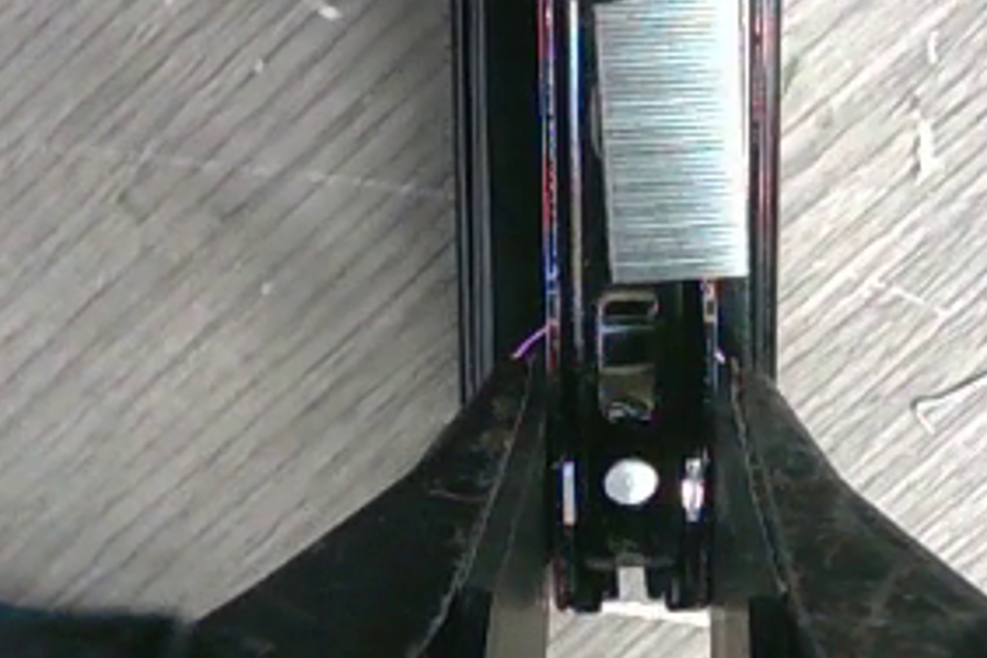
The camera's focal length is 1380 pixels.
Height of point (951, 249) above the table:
0.0 cm
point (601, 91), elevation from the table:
3.1 cm
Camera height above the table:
15.2 cm
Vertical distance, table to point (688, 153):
3.4 cm
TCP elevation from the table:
1.8 cm
